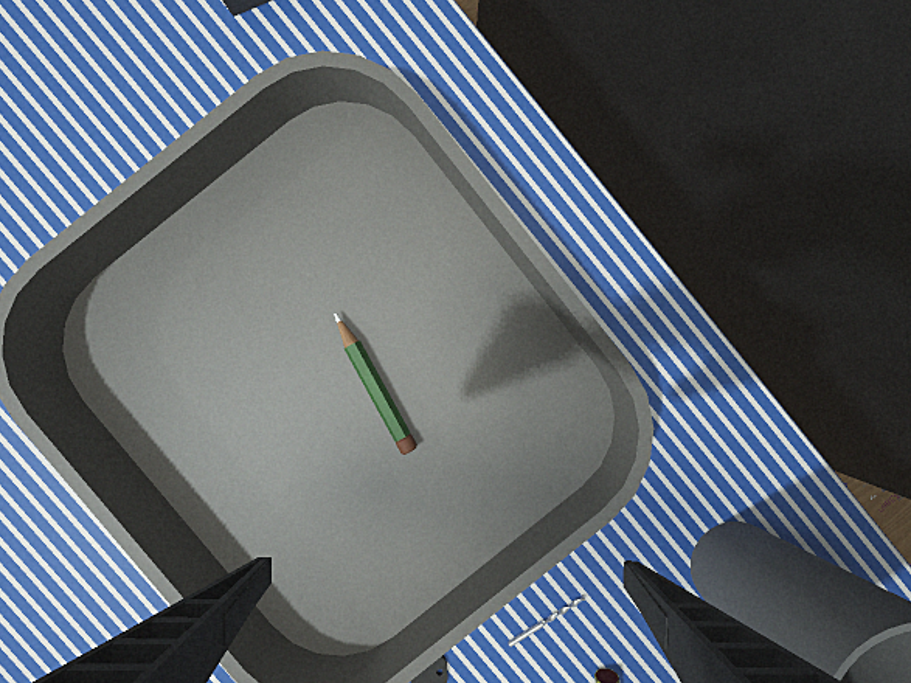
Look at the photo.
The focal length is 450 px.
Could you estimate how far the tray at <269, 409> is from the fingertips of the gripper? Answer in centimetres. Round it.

17 cm

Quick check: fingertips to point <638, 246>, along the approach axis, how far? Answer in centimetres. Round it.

13 cm

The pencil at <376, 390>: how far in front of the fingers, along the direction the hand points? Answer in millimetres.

118 mm

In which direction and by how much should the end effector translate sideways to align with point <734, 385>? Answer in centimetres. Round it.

Right 17 cm

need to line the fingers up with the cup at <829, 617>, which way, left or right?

Right

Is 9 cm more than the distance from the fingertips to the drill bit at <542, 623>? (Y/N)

N

